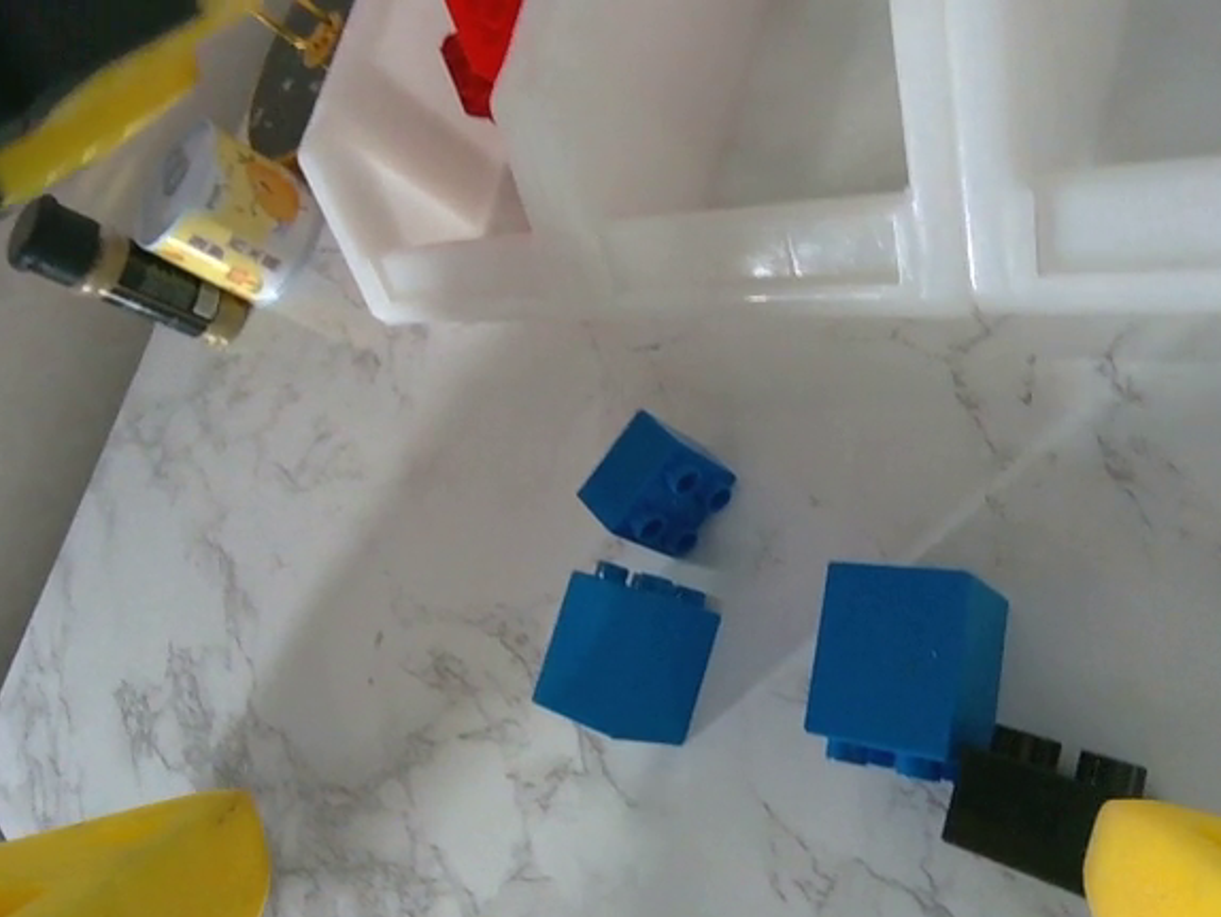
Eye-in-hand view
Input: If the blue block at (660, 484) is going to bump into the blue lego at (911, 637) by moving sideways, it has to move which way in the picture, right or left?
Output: Right
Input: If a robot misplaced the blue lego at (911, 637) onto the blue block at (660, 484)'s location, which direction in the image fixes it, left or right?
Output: Right
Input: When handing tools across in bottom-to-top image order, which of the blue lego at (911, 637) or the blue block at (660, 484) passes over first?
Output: The blue lego
